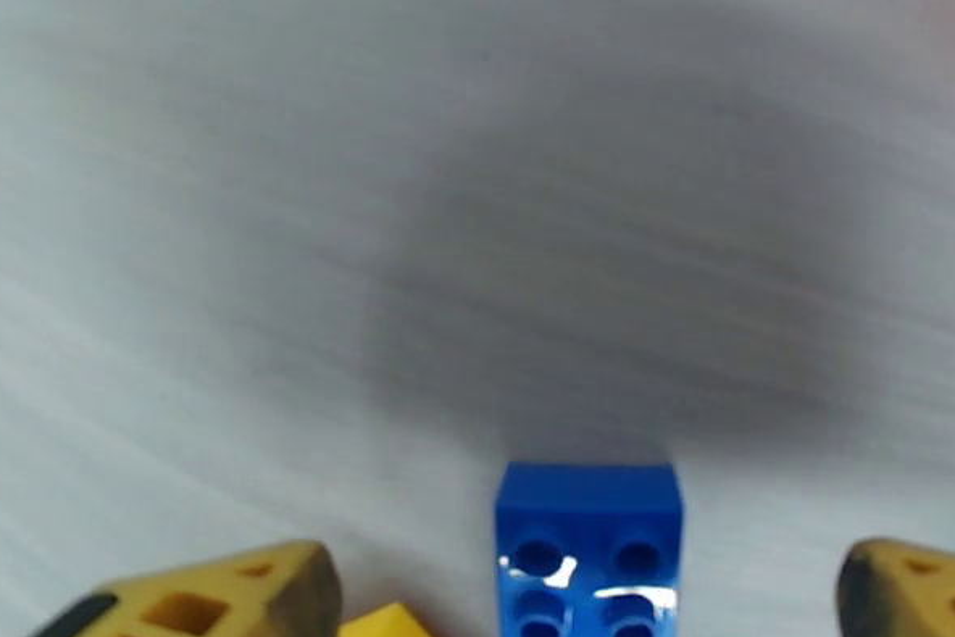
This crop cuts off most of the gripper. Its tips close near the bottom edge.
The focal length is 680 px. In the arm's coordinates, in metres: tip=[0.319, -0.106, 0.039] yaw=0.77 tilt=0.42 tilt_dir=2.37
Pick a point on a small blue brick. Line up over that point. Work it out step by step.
Small blue brick: pixel (586, 534)
Going straight down, the gripper lands at: (588, 555)
Error right in the picture ≈ 0.000 m
Error up in the picture ≈ 0.004 m
Picture right, in the arm's axes = (cos(yaw), sin(yaw)) = (cos(0.77), sin(0.77)) = (0.718, 0.696)
Picture up, in the arm's axes = (-sin(yaw), cos(yaw)) = (-0.696, 0.718)
Move = error right · picture right + error up · picture up = 0.000 · (0.718, 0.696) + 0.004 · (-0.696, 0.718) = (-0.003, 0.003) m
New position = tip + move = (0.319, -0.106) + (-0.003, 0.003) = (0.316, -0.103) m
Distance to move = √((-0.003)² + 0.003²) = 0.004 m
Lined up before the move (within 0.02 m)? 0.004 < 0.02, so yes
